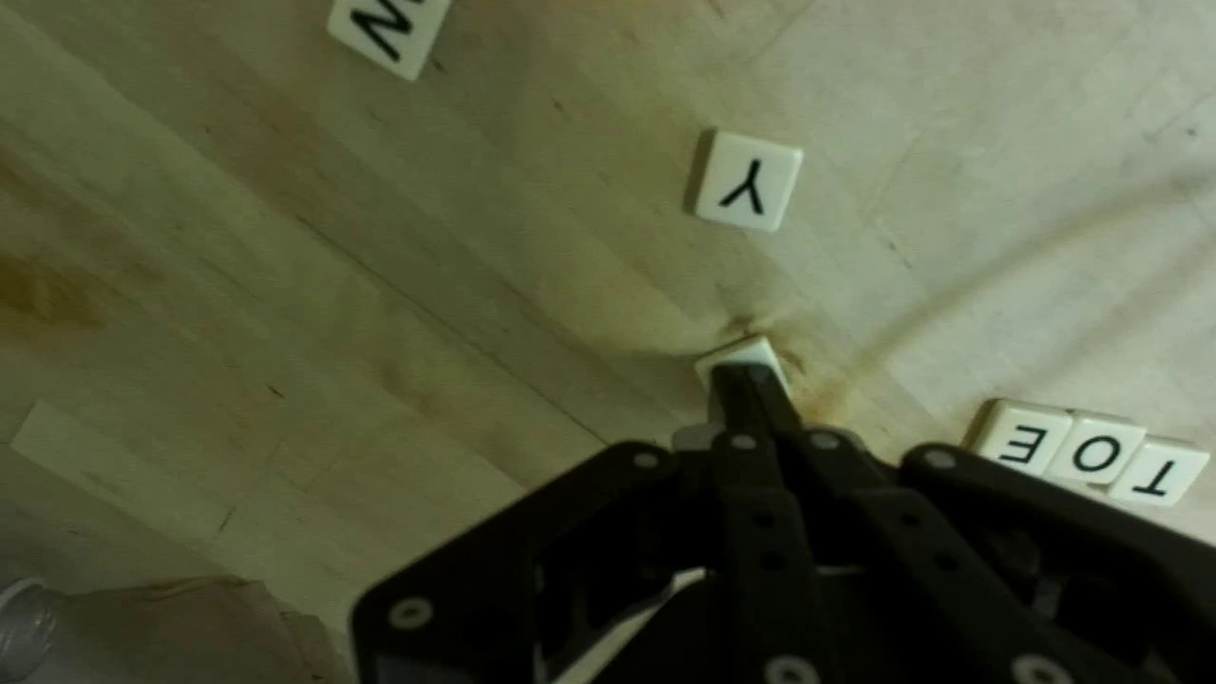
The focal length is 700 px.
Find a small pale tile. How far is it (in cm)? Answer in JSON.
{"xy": [753, 164], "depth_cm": 14.5}
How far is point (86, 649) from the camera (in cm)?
23.9
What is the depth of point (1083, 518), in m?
0.104
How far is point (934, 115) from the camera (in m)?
0.142
